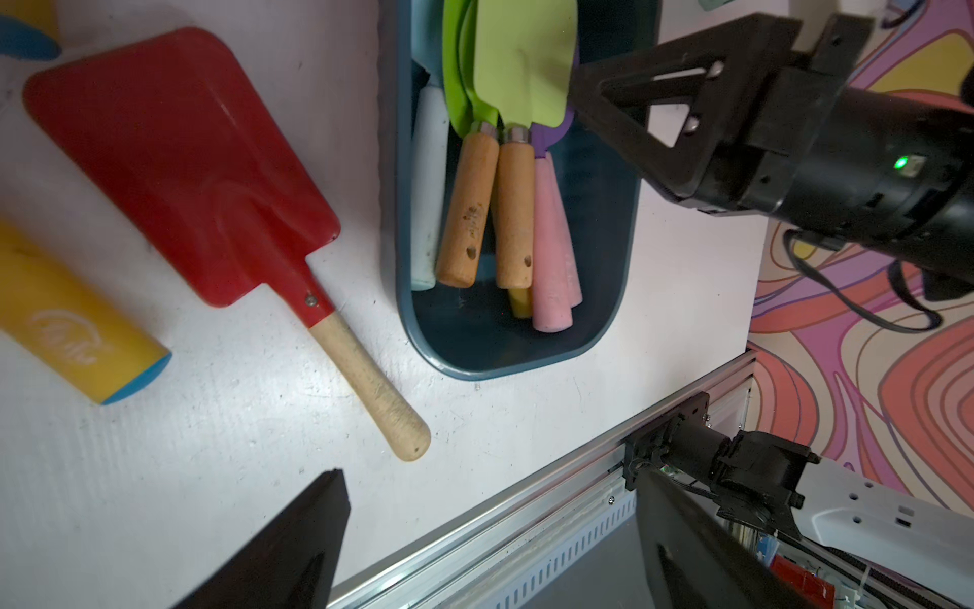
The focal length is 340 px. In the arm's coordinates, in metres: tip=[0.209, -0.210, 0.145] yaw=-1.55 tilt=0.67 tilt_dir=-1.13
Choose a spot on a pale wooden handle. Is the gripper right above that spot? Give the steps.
Pale wooden handle: pixel (371, 388)
Going straight down, the gripper lands at: (370, 365)
Gap right in the image ≈ -0.001 m
Gap up in the image ≈ -0.011 m
Image right, in the arm's axes = (cos(yaw), sin(yaw)) = (cos(-1.55), sin(-1.55)) = (0.021, -1.000)
Image up, in the arm's axes = (-sin(yaw), cos(yaw)) = (1.000, 0.021)
Move = gap right × image right + gap up × image up = -0.001 × (0.021, -1.000) + (-0.011) × (1.000, 0.021) = (-0.011, 0.001) m
Goal = tip + move = (0.209, -0.210) + (-0.011, 0.001) = (0.198, -0.209) m
Length of the move = √((-0.011)² + 0.001²) = 0.011 m
Lined up (within 0.02 m)? 0.011 < 0.02, so yes
